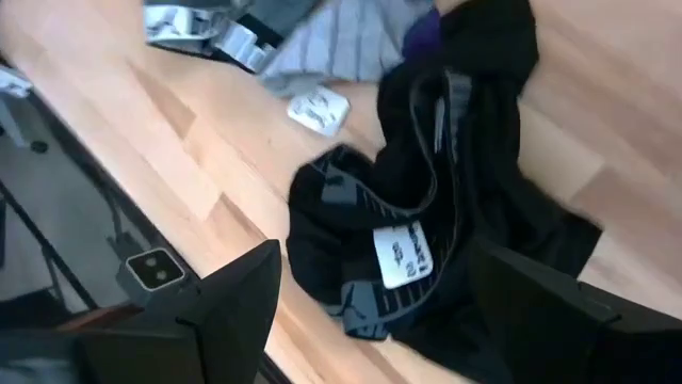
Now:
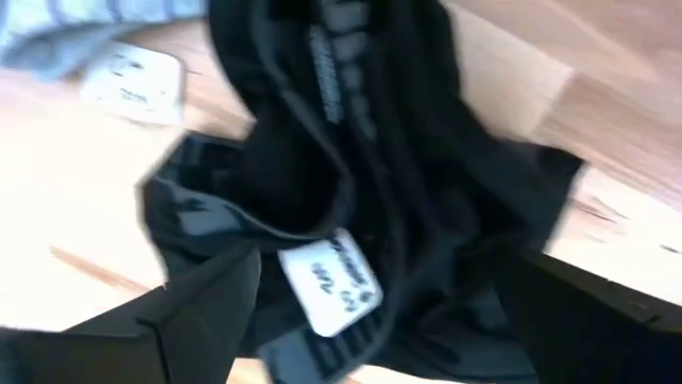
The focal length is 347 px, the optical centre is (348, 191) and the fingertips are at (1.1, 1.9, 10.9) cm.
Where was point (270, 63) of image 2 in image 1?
[412, 110]
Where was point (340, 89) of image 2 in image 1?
[446, 133]
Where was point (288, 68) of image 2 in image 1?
[419, 116]
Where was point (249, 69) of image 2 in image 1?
[397, 112]
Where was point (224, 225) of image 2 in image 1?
[348, 199]
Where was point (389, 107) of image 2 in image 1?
[472, 149]
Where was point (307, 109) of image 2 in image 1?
[423, 140]
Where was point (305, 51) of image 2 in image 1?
[433, 109]
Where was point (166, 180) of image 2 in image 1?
[317, 167]
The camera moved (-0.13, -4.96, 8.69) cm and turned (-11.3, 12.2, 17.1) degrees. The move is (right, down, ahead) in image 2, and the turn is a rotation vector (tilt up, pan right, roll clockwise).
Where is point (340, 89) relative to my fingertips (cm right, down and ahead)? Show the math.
Same point in image 1: (446, 133)
Lens distortion: small
Corrected for the turn = (446, 133) rotated by (11.3, -12.2, -17.1) degrees = (342, 46)
Parallax in y = 46 − 89 = -43 px
Pixels from centre = 46 − 191 = -145 px
Depth = (focal length × move down − pixels from centre × move ahead) / parallax = (347 × (-4.96) − (-145) × 8.69) / (-43) = (-1721.12 − (-1260.05)) / (-43) = -461.07 / (-43) = 10.7 cm
Right of the camera = (x − centre x) × depth / focal length = (340 − 348) × 10.7 / 347 = -0.2 cm
Down from the camera = (y − centre y) × depth / focal length = (89 − 191) × 10.7 / 347 = -3.1 cm
Offset = (right, down, depth) − fingertips = (-0.2, -3.1, 10.7) − (1.1, 1.9, 10.9) = (-1.3, -5.0, -0.2) cm
Between the fingers? no
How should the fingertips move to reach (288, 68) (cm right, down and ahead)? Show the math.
Same point in image 1: (419, 116)
Lens distortion: small
Corrected for the turn = (419, 116) rotated by (11.3, -12.2, -17.1) degrees = (310, 35)
Parallax in y = 35 − 68 = -33 px
Pixels from centre = 35 − 191 = -156 px
Depth = (focal length × move down − pixels from centre × move ahead) / parallax = (347 × (-4.96) − (-156) × 8.69) / (-33) = (-1721.12 − (-1355.64)) / (-33) = -365.48 / (-33) = 11.1 cm
Right of the camera = (x − centre x) × depth / focal length = (288 − 348) × 11.1 / 347 = -1.9 cm
Down from the camera = (y − centre y) × depth / focal length = (68 − 191) × 11.1 / 347 = -3.9 cm
Offset = (right, down, depth) − fingertips = (-1.9, -3.9, 11.1) − (1.1, 1.9, 10.9) = (-3.0, -5.8, 0.2) cm
Between the fingers? no
